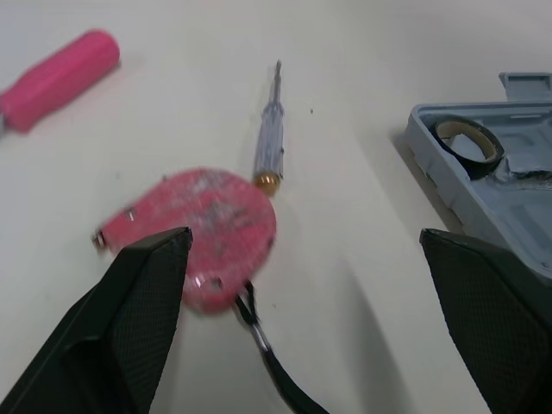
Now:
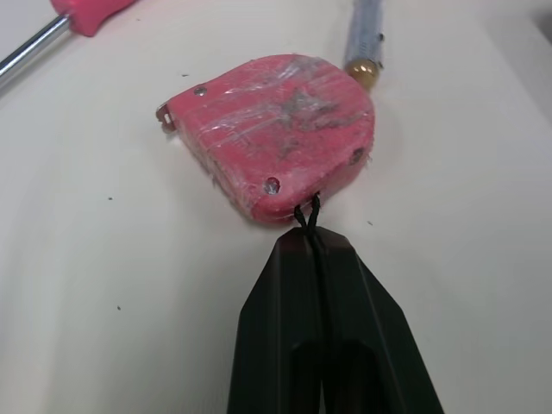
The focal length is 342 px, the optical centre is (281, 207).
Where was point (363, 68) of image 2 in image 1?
[268, 179]
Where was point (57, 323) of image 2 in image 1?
out of view
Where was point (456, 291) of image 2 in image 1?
[339, 355]
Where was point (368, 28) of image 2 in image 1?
[272, 143]
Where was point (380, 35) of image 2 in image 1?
[281, 149]
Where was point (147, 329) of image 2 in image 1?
out of view
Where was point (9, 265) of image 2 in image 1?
out of view
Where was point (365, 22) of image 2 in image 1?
[269, 138]
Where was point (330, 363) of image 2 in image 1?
out of view
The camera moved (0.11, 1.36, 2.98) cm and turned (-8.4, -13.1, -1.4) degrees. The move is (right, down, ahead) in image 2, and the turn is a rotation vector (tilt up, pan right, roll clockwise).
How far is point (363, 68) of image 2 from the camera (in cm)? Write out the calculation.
In image 1: (268, 179)
Lens distortion: small
Without the rotation = (268, 179) rotated by (8.4, 13.1, 1.4) degrees = (349, 127)
Shift in y = 127 − 68 = 59 px
Pixels from centre = 127 − 207 = -80 px
Depth = (focal length × move down − pixels from centre × move ahead) ÷ shift = (342 × 1.36 − (-80) × 2.98) ÷ 59 = (465.12 − (-238.4)) ÷ 59 = 703.52 ÷ 59 = 11.9 cm
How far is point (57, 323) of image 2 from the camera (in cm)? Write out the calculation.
In image 1: out of view, so can't triangulate
Estimated depth ≈ 8.7 cm
